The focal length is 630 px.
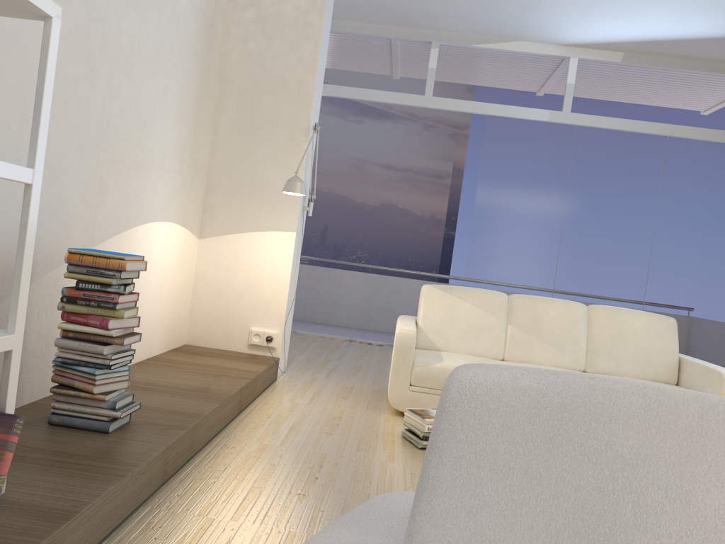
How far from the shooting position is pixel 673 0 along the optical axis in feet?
18.2

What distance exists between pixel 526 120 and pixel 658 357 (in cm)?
347

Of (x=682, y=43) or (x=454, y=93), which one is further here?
(x=454, y=93)

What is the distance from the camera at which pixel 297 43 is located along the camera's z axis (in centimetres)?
455

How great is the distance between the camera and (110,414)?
2.44m

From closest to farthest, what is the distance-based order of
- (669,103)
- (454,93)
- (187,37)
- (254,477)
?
(254,477) < (187,37) < (669,103) < (454,93)

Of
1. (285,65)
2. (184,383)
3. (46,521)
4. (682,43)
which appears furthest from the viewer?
(682,43)

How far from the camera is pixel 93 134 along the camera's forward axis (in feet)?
9.61

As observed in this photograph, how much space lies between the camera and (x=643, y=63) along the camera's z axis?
6.90m

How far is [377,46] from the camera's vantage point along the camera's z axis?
752cm

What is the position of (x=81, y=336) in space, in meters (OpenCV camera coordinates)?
(-1.10, 0.25, 2.46)

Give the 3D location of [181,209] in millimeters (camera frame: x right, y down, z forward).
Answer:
(-1207, -418, 4189)

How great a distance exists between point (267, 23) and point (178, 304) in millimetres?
2132

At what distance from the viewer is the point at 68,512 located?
1.74 m

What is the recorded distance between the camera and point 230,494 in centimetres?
241

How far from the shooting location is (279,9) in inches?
179

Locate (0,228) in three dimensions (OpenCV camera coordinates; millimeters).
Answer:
(-1353, -163, 2346)

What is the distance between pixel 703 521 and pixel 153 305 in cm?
366

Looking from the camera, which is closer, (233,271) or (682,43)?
(233,271)

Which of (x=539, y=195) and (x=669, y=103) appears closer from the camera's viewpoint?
(x=539, y=195)

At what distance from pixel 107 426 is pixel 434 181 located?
1195 cm

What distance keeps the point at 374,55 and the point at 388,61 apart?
0.27 m

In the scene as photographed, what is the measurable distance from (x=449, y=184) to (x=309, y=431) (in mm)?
11266
